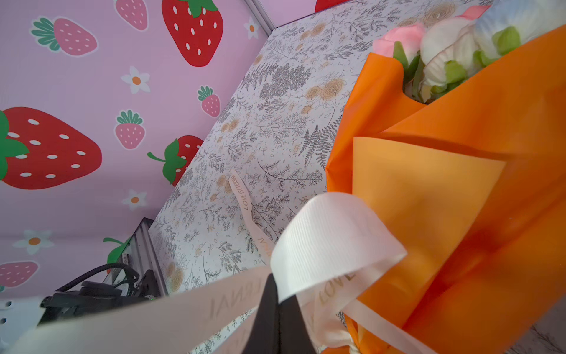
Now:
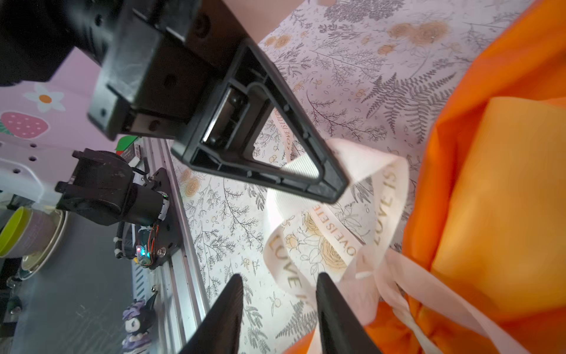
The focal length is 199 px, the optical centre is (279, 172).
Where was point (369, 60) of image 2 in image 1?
[297, 121]
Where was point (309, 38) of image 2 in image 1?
[252, 117]
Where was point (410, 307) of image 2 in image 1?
[352, 337]
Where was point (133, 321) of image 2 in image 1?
out of view
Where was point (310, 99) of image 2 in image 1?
[261, 165]
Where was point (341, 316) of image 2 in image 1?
on the gripper
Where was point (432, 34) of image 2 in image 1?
[334, 89]
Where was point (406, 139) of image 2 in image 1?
hidden
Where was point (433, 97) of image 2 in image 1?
hidden
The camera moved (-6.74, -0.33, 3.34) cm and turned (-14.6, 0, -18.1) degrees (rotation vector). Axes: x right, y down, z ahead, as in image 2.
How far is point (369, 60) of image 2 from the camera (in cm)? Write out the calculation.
Match in image 1: (297, 121)
Lens distortion: small, but non-square pixels can throw off triangulation
Depth ≈ 31.6 cm
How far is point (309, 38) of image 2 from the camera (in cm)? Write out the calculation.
Match in image 1: (252, 117)
Lens distortion: small, but non-square pixels can throw off triangulation
Depth ≈ 41.0 cm
